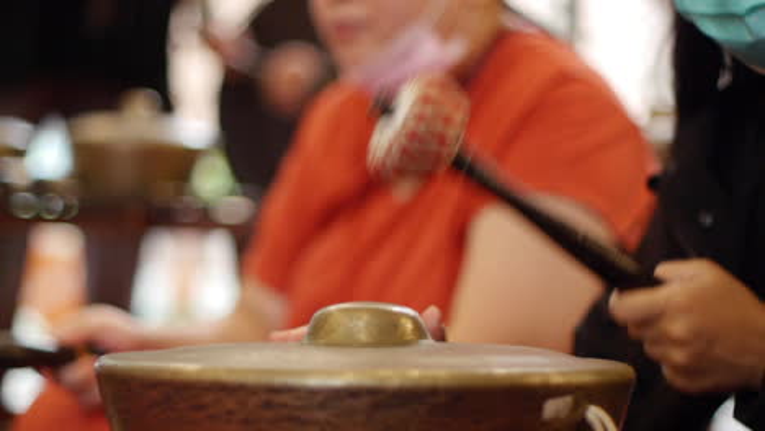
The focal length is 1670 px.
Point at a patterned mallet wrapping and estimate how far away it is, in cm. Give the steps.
Location: (420, 129)
Edges: (380, 175), (458, 85)
Size in the image = √((458 - 380)² + (175 - 85)²) = 119 px
Actual size ≈ 6.5 cm
Distance = focal length · actual size / size in the image = 1670 · 6.5 / 119 = 91.2 cm
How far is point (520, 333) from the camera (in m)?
1.187
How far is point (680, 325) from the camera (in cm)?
91.0
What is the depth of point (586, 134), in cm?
125.4
